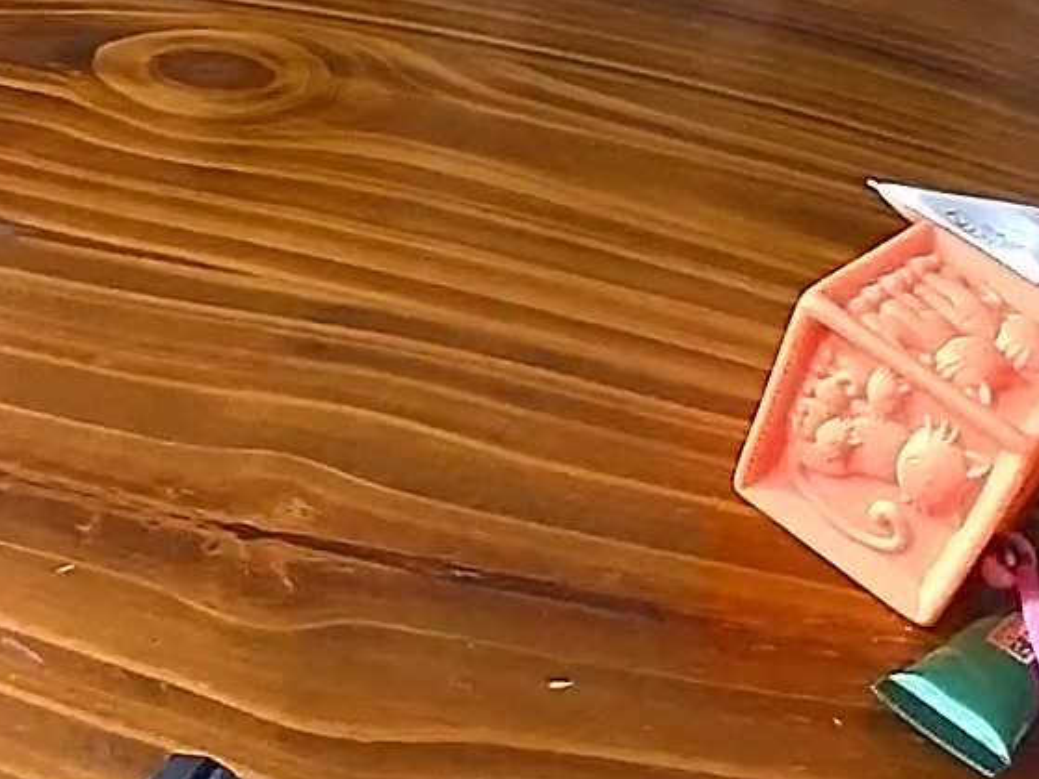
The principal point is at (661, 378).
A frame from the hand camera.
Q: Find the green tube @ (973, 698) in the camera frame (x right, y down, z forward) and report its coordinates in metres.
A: (0.053, 0.047, 0.204)
